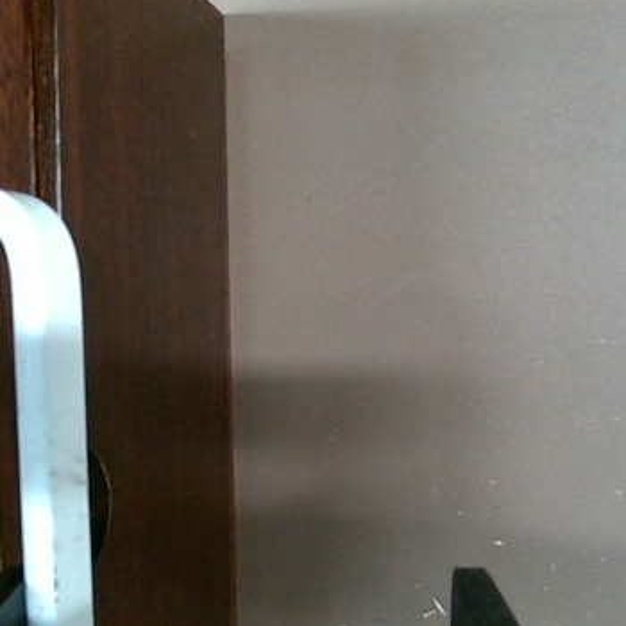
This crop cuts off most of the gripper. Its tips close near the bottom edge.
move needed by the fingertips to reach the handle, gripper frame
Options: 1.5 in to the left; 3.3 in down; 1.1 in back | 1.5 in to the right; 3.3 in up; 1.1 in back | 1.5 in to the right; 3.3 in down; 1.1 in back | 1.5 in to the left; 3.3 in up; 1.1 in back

1.5 in to the left; 3.3 in up; 1.1 in back

